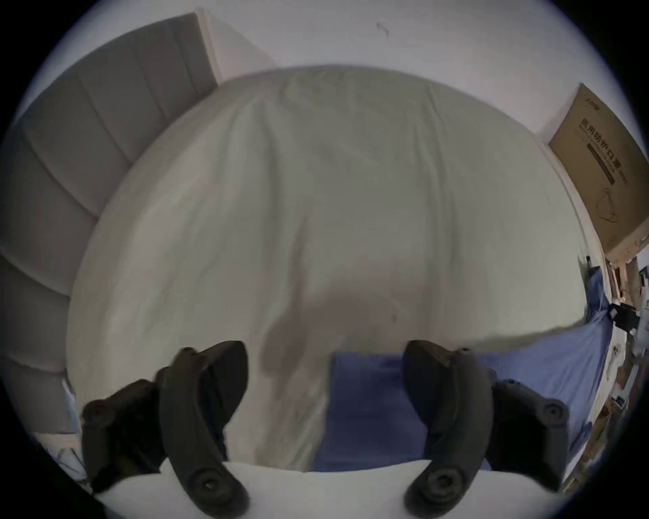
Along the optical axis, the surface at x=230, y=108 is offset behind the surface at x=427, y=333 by 13.7 centimeters.
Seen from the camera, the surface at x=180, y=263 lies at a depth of 13.3 centimeters.
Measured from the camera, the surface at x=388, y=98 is 24.2 centimeters away.
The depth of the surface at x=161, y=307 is 11.8 centimeters.
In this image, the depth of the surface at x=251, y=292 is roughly 12.3 centimeters.
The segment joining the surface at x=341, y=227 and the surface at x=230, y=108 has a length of 32.5 centimeters.
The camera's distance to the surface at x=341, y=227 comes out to 14.0 centimeters.
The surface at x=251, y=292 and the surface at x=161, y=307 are 8.7 centimeters apart.
